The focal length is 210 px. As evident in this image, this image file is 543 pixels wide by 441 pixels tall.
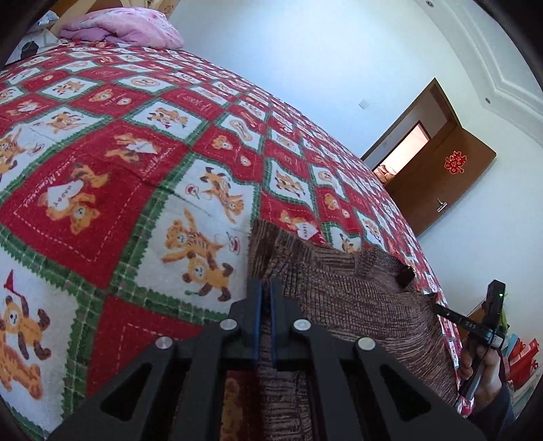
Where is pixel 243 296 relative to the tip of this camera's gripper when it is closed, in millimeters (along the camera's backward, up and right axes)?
(6, -6, -14)

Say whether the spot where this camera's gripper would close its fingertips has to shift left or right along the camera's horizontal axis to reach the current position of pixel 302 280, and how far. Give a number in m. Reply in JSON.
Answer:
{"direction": "right", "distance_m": 0.027}

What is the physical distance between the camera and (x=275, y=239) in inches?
6.15

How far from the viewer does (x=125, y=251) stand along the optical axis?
9.2 centimetres

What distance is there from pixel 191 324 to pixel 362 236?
28.3 centimetres

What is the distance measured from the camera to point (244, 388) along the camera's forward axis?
0.279ft

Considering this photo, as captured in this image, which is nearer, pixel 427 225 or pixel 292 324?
pixel 292 324

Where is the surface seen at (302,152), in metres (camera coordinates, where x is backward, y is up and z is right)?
(-0.426, 0.171, 0.080)

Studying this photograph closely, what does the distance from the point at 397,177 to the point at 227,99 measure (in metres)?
2.82

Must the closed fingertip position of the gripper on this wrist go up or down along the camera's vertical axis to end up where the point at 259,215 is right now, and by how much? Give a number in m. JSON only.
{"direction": "up", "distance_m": 0.049}

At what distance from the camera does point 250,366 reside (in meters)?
0.07

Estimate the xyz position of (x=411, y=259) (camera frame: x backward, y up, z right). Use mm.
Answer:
(-447, -74, 385)

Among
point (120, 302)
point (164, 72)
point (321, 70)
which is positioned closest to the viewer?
point (120, 302)

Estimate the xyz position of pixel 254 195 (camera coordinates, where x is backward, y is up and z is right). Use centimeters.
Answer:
(-20.6, 3.5, -1.1)

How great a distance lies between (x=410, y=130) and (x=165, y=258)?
15.499 ft

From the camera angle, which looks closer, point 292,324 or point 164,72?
point 292,324

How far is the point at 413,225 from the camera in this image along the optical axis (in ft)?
6.50

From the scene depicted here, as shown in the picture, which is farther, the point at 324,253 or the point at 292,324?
the point at 324,253

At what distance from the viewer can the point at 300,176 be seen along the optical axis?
1.059 feet

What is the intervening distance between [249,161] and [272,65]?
1800 mm

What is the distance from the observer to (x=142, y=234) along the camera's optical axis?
0.10m

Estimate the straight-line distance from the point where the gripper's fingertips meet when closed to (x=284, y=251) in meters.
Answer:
0.03

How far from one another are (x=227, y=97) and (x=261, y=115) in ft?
0.31

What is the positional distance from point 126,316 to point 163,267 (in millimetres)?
36

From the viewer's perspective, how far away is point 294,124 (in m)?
0.60

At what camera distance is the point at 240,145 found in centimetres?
26.6

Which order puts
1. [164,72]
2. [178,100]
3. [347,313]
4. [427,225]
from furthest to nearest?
1. [427,225]
2. [164,72]
3. [178,100]
4. [347,313]
